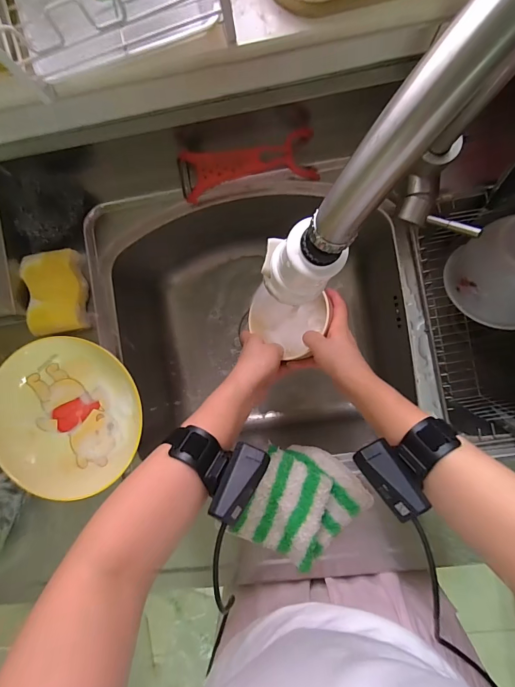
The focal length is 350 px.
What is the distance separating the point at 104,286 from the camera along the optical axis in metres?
0.49

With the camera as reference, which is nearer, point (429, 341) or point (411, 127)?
point (411, 127)

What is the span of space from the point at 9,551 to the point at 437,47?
0.75 m

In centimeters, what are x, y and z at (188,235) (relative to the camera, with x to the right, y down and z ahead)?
(-12.1, -18.9, 61.9)

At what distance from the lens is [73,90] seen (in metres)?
0.34

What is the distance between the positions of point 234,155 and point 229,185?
3.8cm

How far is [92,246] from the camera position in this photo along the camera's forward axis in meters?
0.48

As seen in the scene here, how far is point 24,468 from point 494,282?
0.66 m

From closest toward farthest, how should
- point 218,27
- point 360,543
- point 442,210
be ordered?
1. point 218,27
2. point 442,210
3. point 360,543

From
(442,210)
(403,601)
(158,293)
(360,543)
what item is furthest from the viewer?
(158,293)

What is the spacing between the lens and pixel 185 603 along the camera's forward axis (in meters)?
1.26

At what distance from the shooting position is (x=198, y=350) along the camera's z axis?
25.87 inches

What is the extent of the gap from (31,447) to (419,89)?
1.783 feet

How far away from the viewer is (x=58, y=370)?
0.48 m

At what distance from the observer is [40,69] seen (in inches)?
11.83

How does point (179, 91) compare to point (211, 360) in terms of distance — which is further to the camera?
point (211, 360)

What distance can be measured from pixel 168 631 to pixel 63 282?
1345 millimetres

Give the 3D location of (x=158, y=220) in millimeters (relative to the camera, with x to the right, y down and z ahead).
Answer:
(-141, -174, 503)

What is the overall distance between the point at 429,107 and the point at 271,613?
474 mm

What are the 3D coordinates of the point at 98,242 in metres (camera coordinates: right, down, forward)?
(-0.219, -0.139, 0.487)

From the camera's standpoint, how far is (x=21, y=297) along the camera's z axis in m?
0.45

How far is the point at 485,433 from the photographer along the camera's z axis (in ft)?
1.49

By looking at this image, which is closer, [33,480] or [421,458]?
[421,458]
